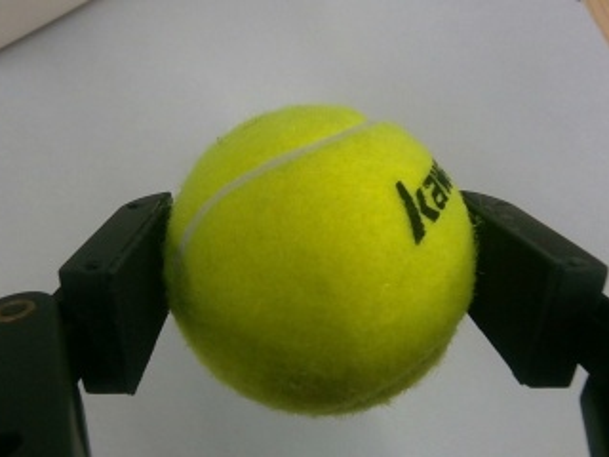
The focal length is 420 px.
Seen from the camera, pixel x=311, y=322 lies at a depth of 2.8 inches.
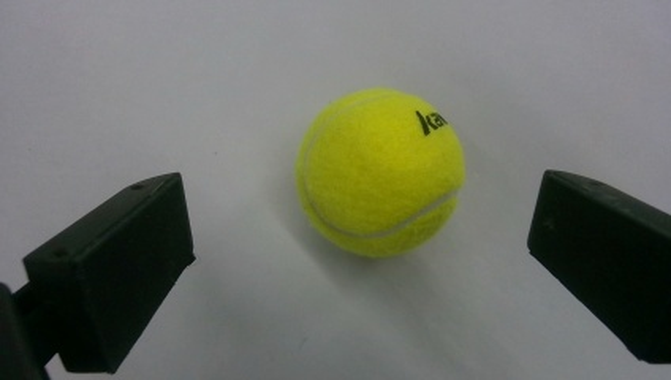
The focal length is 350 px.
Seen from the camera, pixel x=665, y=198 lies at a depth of 6.8 inches.
